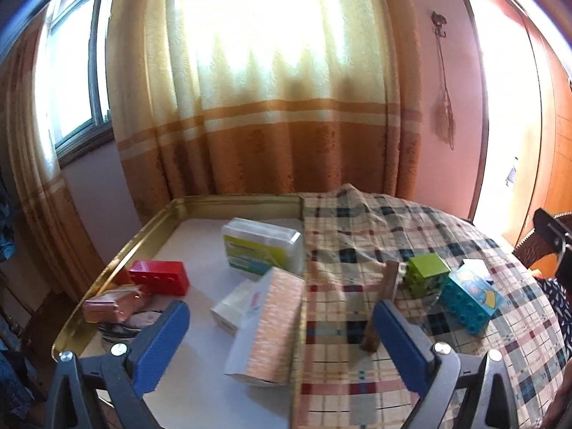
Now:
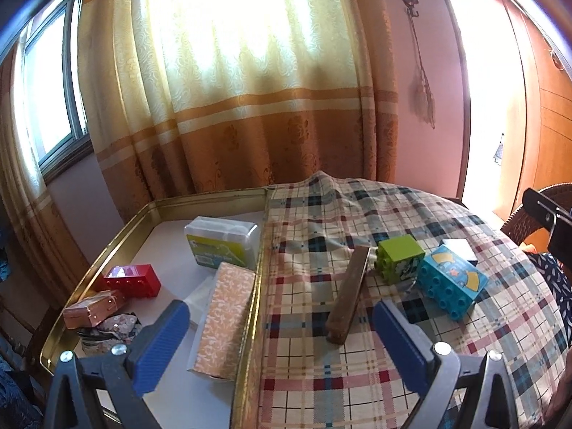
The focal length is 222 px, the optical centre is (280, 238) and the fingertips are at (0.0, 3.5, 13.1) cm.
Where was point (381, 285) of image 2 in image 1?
[408, 298]
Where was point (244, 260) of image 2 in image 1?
[284, 266]
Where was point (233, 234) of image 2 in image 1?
[276, 239]
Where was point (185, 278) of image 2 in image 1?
[216, 279]
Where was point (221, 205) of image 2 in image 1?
[248, 207]
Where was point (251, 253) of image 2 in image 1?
[295, 260]
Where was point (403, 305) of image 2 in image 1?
[427, 318]
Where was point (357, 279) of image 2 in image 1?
[391, 292]
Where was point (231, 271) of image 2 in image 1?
[283, 277]
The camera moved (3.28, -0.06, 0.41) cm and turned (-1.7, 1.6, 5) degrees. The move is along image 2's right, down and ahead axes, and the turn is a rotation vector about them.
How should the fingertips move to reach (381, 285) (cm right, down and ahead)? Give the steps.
In image 1: (408, 298)
Lens distortion: too large to triangulate
Depth ≈ 19.5 cm
Right of the camera ≈ 9.7 cm
Down from the camera ≈ 4.5 cm
Offset = (right, down, depth) − fingertips = (9.7, 4.5, 19.5) − (0.0, 3.5, 13.1) = (9.7, 1.0, 6.4) cm
Between the fingers? no
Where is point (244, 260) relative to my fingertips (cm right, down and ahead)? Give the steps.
In image 1: (284, 266)
Lens distortion: small
Without the rotation = (284, 266) rotated by (1.7, -1.6, -5) degrees = (280, 259)
Disparity in x = 280 − 244 = 36 px
Pixels from centre = 280 − 280 = 0 px
Depth = (focal length × move right − pixels from centre × move ahead) ÷ disparity = (222 × 3.28 − 0 × 0.41) ÷ 36 = (728.16 − 0) ÷ 36 = 728.16 ÷ 36 = 20.2 cm
Right of the camera = (x − centre x) × depth ÷ focal length = (244 − 280) × 20.2 ÷ 222 = -3.3 cm
Down from the camera = (y − centre y) × depth ÷ focal length = (260 − 238) × 20.2 ÷ 222 = 2.0 cm
Offset = (right, down, depth) − fingertips = (-3.3, 2.0, 20.2) − (0.0, 3.5, 13.1) = (-3.3, -1.5, 7.1) cm
Between the fingers? no
